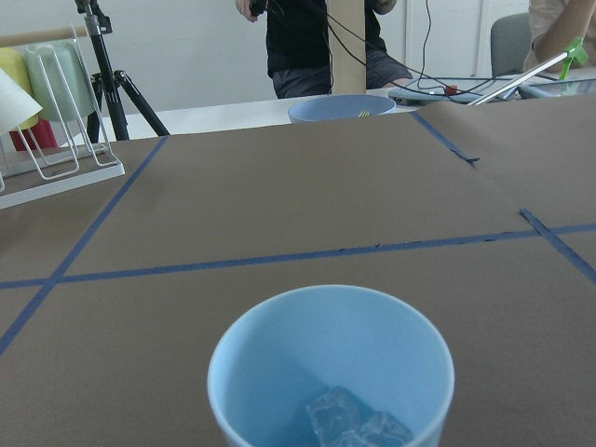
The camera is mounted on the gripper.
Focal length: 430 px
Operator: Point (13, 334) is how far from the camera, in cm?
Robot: around 29.4 centimeters
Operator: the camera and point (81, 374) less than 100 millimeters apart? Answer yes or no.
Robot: no
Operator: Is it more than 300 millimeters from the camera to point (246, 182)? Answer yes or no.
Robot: yes
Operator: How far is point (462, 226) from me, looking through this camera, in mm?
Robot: around 368 millimeters
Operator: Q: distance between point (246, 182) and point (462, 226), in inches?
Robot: around 9.6 inches
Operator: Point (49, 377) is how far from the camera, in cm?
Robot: around 25.6 centimeters
